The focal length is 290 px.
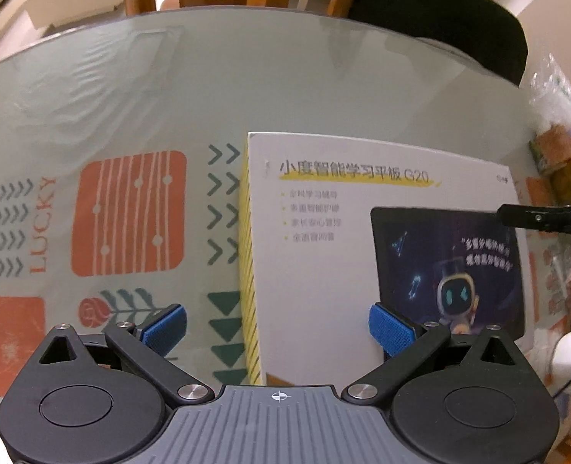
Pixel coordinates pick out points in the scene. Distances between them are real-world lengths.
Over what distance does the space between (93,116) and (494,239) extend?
1.240 ft

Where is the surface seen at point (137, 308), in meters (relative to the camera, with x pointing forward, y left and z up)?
(0.191, 0.112, -0.057)

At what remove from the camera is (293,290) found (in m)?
0.15

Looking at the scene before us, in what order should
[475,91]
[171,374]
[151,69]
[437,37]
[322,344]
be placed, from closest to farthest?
[171,374] → [322,344] → [151,69] → [475,91] → [437,37]

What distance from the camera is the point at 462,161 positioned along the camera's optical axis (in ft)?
0.65

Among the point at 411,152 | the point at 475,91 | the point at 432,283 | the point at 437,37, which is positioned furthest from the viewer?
the point at 437,37

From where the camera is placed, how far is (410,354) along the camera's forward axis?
7.5 cm

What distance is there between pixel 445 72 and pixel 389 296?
1.279ft

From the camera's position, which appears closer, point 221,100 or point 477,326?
point 477,326

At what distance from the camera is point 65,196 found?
0.645ft

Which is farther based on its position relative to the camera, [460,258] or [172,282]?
[172,282]

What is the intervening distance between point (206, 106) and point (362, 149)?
0.15 meters

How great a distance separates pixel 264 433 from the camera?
47 mm

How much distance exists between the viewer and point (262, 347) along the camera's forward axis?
13.5 centimetres

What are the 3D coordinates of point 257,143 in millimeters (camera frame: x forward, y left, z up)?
(162, 16, 52)

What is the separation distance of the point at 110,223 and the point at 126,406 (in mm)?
192

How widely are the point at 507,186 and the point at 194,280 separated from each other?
28.8 centimetres

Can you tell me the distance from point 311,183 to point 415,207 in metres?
0.07

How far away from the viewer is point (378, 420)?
0.05 m

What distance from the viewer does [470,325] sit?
0.537 feet

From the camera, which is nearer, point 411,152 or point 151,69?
point 411,152

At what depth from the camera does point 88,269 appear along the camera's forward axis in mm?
188

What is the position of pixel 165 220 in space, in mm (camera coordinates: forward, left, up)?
(211, 94, 9)
